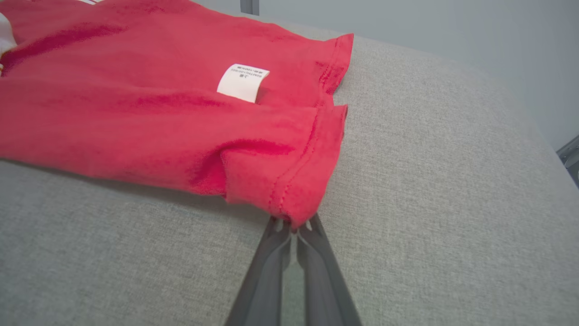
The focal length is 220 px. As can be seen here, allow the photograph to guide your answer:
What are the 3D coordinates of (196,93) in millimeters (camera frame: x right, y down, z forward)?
(-58, -56, 140)

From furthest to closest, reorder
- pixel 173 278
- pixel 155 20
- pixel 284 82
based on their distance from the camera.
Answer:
1. pixel 155 20
2. pixel 284 82
3. pixel 173 278

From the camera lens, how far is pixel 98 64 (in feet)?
0.51

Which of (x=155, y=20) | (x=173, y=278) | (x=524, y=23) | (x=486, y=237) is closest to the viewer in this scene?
(x=173, y=278)

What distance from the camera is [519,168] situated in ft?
0.57

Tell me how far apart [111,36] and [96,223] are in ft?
0.56

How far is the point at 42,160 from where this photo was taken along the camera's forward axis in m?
0.12

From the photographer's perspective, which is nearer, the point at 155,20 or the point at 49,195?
the point at 49,195

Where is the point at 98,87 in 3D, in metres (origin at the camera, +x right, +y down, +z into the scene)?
(-0.122, -0.060, 0.138)

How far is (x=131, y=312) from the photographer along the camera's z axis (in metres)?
0.10

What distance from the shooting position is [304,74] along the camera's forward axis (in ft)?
0.58

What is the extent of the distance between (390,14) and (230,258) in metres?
0.61

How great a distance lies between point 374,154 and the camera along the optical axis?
0.516 ft

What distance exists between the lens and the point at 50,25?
0.17 meters

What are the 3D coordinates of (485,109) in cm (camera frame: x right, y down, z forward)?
(20.0, -7.4, 22.0)

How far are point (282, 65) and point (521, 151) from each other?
0.727ft

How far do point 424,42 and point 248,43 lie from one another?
510 millimetres

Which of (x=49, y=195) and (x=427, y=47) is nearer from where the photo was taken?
(x=49, y=195)

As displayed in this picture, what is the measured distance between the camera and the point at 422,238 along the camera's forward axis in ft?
0.41

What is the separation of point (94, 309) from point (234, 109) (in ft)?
0.40

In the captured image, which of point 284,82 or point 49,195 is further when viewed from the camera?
point 284,82

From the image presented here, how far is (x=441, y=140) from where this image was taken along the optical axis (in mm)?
178

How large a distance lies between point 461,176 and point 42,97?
0.28 meters
